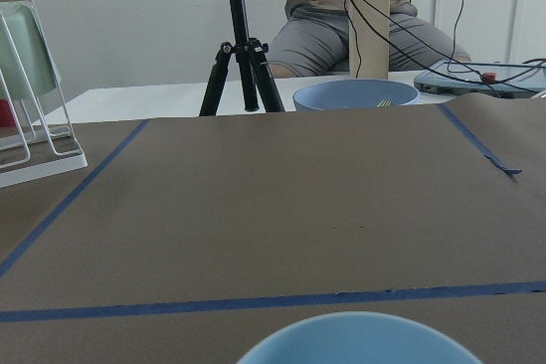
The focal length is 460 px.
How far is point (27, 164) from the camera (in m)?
0.49
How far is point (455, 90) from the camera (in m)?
1.04
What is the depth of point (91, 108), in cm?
109.2
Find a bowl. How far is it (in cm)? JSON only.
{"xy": [349, 93], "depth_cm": 80.3}
